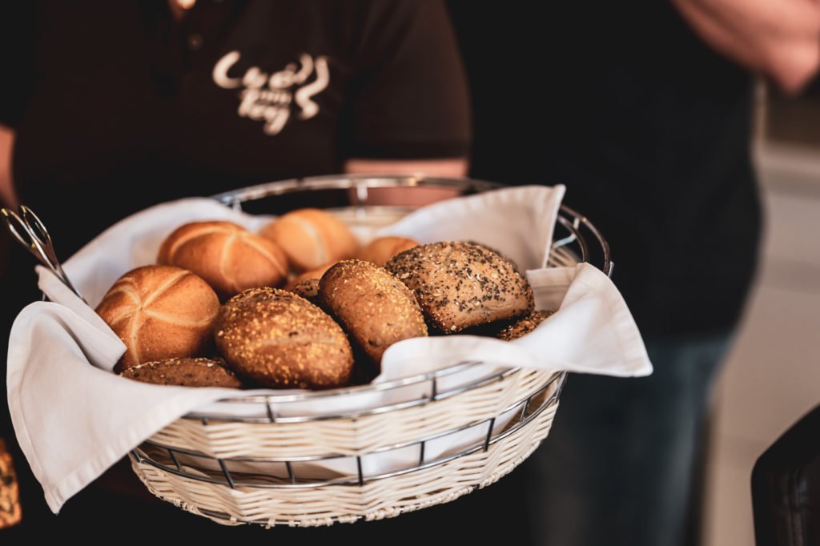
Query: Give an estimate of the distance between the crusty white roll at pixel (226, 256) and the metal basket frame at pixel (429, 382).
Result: 22.4 centimeters.
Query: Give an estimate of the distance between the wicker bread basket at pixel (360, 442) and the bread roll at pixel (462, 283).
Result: 14.4 centimeters.
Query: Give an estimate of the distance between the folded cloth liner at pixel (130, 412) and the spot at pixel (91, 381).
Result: 3.5 centimeters.
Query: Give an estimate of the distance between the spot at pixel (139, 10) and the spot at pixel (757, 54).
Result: 63.7 centimeters.
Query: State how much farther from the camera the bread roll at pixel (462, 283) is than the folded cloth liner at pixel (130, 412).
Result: 10.5 centimeters.
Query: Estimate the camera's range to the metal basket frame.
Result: 59.6 centimeters.
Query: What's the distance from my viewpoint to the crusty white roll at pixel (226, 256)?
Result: 75.3 centimeters.
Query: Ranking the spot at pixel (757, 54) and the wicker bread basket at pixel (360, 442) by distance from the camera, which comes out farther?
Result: The spot at pixel (757, 54).
